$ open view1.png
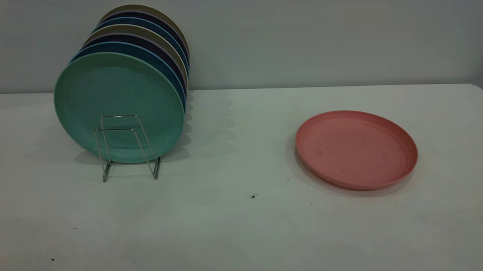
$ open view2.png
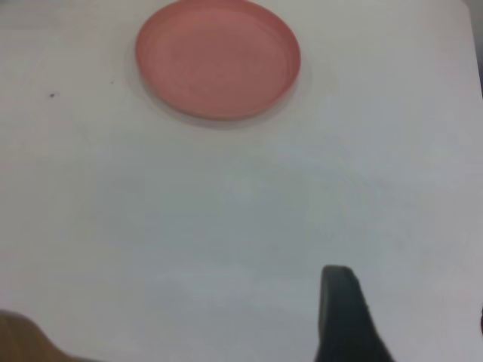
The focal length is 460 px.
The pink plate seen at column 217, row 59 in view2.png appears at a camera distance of five hundred seventy-seven millimetres.
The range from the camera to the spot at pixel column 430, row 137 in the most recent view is five hundred forty-four millimetres.
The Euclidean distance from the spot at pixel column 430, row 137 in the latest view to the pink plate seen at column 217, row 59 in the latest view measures two hundred seventy-three millimetres.
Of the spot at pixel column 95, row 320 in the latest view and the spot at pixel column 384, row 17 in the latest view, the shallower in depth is the spot at pixel column 95, row 320 in the latest view.
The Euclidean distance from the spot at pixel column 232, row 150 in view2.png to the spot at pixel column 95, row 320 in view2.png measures two hundred twenty-four millimetres.
